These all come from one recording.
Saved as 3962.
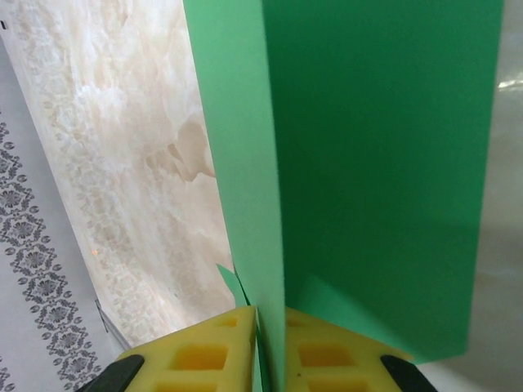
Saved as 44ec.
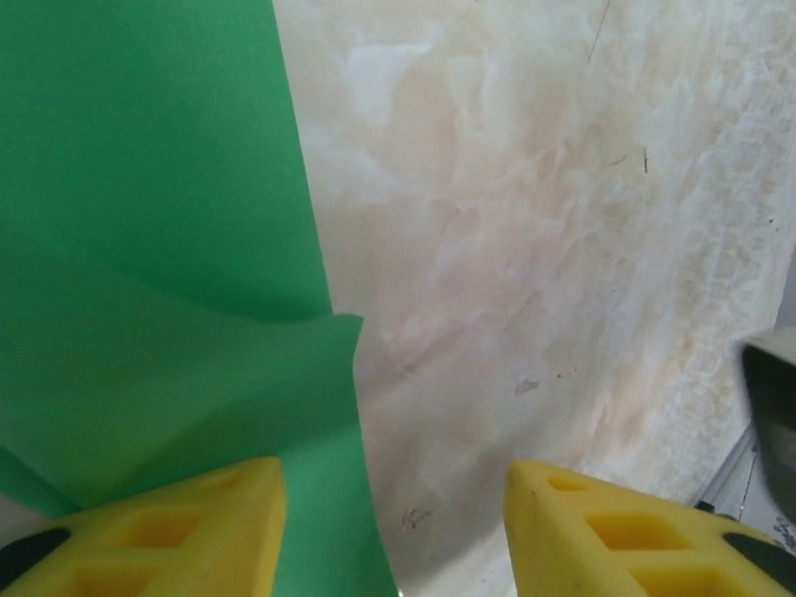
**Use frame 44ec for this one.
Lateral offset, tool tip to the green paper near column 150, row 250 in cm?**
3.5 cm to the left

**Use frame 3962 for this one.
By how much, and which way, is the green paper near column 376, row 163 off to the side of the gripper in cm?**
2.6 cm to the right

